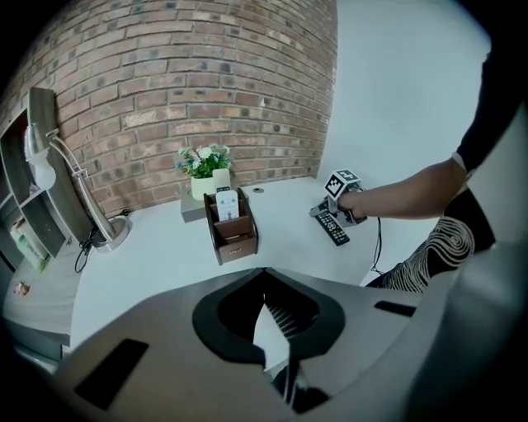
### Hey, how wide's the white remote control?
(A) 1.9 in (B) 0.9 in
A

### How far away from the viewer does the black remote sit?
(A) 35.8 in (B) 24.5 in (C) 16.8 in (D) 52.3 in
C

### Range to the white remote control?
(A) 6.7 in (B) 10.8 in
B

